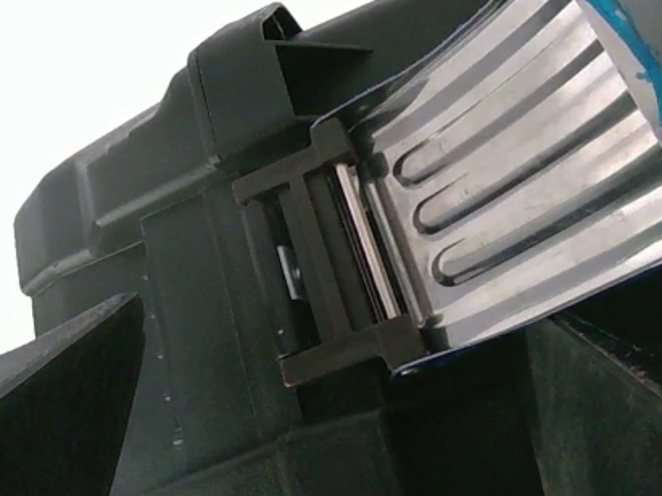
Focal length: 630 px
What's the extra depth of the surface at (119, 157) beyond the surface at (261, 364)? A rough figure will do.
=> 40 mm, approximately.
What's the extra depth of the surface at (250, 411) beyond the surface at (579, 422)? A rough figure will do.
=> 44 mm, approximately.
how far apart the surface at (223, 258) and the surface at (579, 422)
A rough figure will do.
=> Roughly 98 mm in a straight line.
Find the distance between the surface at (382, 169) and the camera. A rough figure will do.
=> Roughly 154 mm.
Tell me the distance from the camera to the surface at (184, 376). A rough figure will do.
=> Estimated at 167 mm.
Depth of the surface at (223, 258) from the viewer? A rough figure will do.
=> 169 mm from the camera.
Estimate how far the surface at (382, 169) lies from the surface at (261, 364) in the physical scene. A rough figure will do.
=> Best guess: 56 mm.
